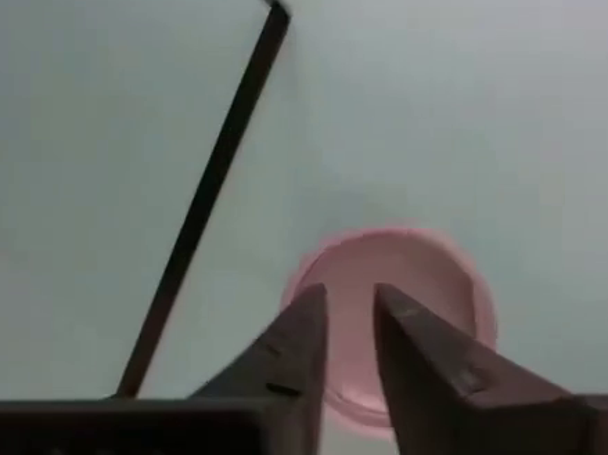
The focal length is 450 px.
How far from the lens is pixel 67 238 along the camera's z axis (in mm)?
235

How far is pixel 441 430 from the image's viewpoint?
6.3 centimetres

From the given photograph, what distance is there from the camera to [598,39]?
0.158 m

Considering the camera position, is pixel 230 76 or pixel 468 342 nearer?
pixel 468 342

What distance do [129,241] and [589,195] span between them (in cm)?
20.0

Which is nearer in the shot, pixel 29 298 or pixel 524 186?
pixel 524 186

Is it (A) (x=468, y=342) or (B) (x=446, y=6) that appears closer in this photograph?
(A) (x=468, y=342)

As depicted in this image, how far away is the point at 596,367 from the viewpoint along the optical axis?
16.0 centimetres

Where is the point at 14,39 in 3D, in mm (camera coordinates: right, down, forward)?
(-154, -100, 243)

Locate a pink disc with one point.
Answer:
(430, 284)

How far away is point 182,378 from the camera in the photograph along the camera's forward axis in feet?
0.700

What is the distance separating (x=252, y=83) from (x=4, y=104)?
0.476 ft

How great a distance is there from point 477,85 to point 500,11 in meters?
0.028

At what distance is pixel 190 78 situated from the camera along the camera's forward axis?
0.211m

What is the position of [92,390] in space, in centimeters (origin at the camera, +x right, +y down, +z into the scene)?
(-10.9, 8.4, 23.2)

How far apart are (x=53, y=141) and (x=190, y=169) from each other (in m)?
0.083

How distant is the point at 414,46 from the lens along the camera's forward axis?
17.9cm

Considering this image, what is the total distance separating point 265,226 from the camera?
0.657ft
